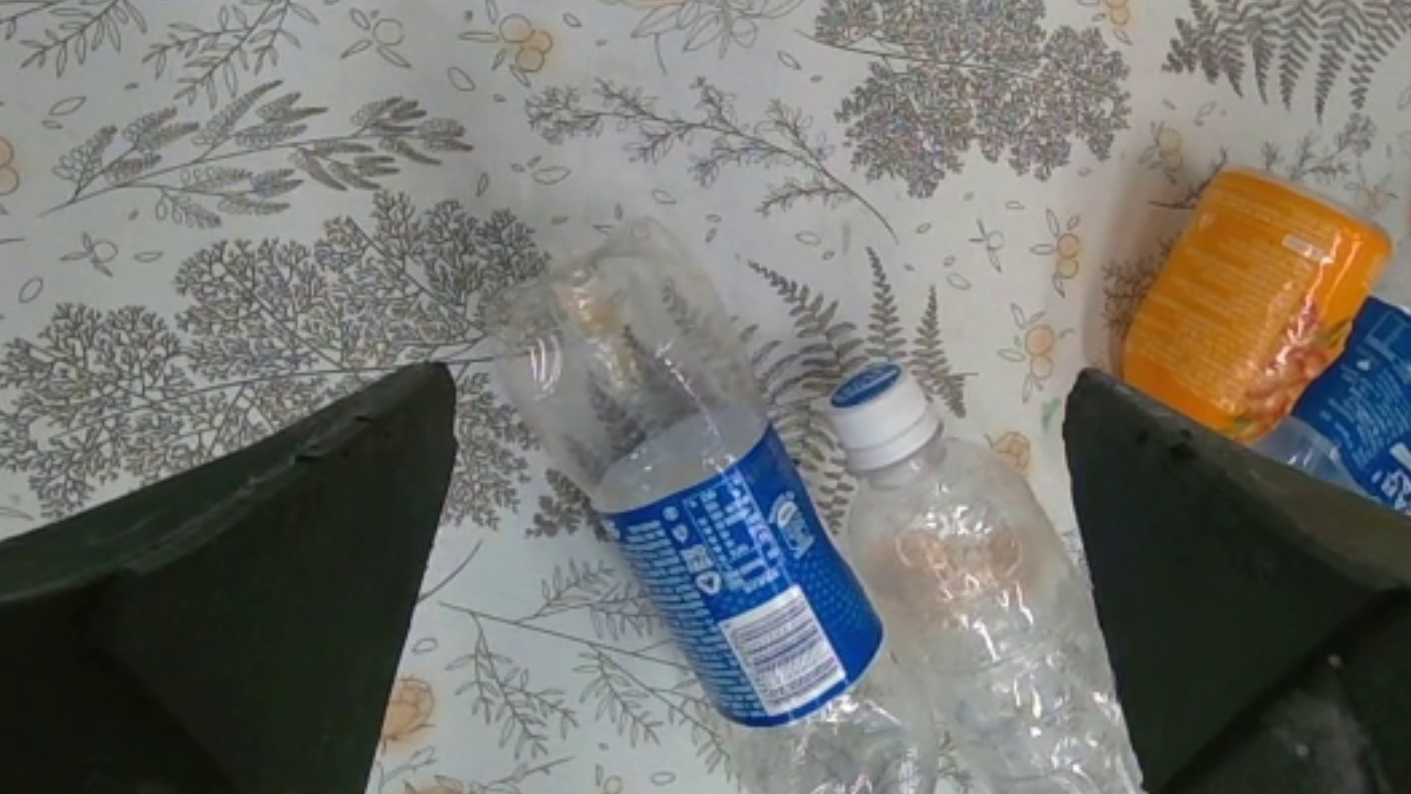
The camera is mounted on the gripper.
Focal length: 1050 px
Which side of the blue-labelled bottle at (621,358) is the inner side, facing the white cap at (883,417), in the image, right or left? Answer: Right.
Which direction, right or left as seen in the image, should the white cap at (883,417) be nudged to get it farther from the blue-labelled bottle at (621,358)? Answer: Right.
